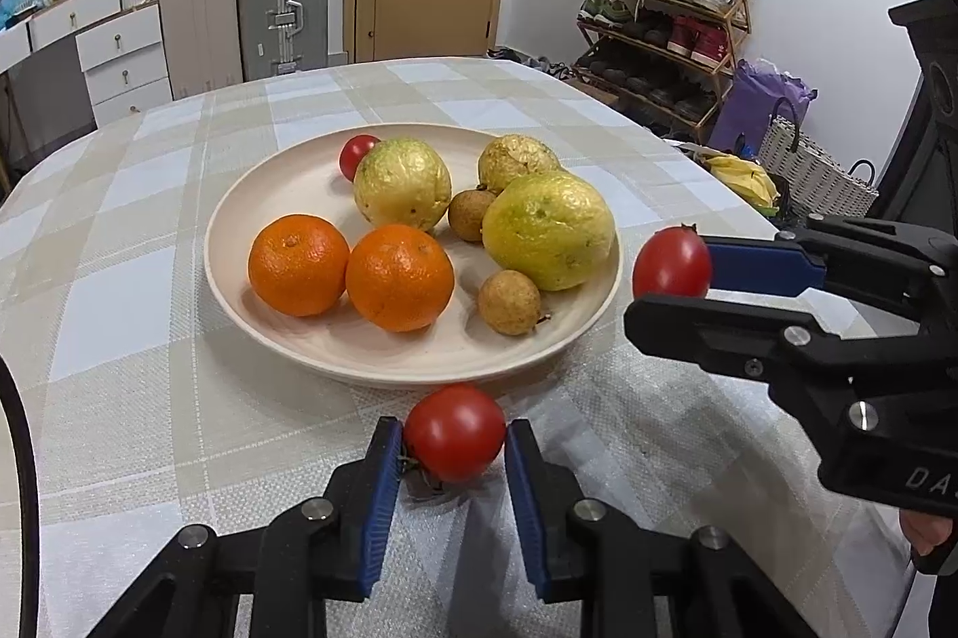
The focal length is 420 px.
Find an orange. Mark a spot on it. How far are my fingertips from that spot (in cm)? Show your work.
Where the fingertips would meet: at (454, 431), depth ≈ 13.1 cm
Orange: at (401, 280), depth ≈ 16.9 cm
Ahead = object depth − fingertip depth = 16.9 − 13.1 = 3.8 cm
Right of the fingertips ≈ -2.1 cm
Down from the fingertips ≈ -5.2 cm
Straight-line distance = √(ahead² + right² + down²) = √(3.8² + (-2.1)² + (-5.2)²) = 6.8 cm
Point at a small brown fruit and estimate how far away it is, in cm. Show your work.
Pixel: (511, 310)
Edge pixels: (509, 270), (509, 335)
Size in pixels = 335 − 270 = 65 px
Real size ≈ 3.0 cm
Distance from the camera = focal length × real size / size in pixels = 420 × 3.0 / 65 = 19.4 cm
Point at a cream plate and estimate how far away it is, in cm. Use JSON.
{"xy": [337, 344], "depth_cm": 18.6}
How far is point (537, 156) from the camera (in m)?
0.229
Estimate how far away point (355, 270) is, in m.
0.174
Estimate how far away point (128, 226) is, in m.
0.236
